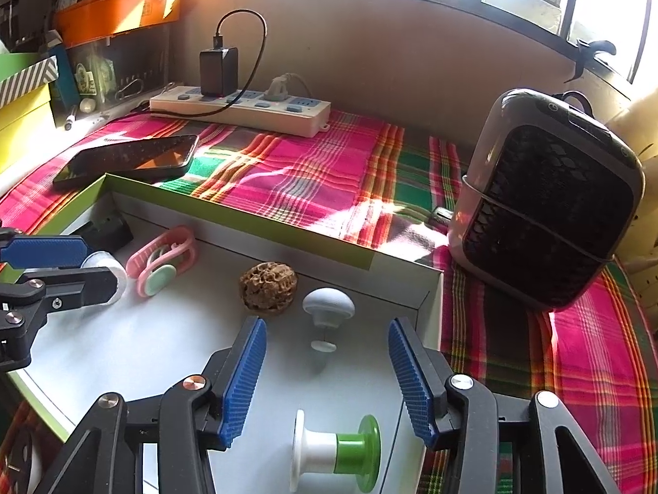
**Question:** Jaw opening for the white mushroom-shaped knob? [centimeters]
**Answer:** It's about 2.0 cm across.

**Question:** Farther one, the walnut or the green-and-white spool?
**Answer:** I think the walnut.

